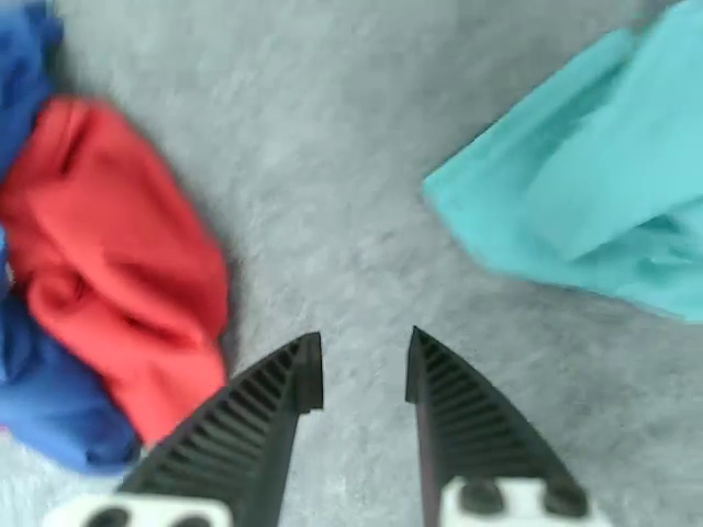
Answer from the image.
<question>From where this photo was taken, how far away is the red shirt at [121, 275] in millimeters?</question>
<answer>195 millimetres</answer>
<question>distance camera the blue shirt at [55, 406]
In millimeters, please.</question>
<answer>194 millimetres</answer>
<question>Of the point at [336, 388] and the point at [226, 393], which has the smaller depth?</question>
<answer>the point at [226, 393]</answer>
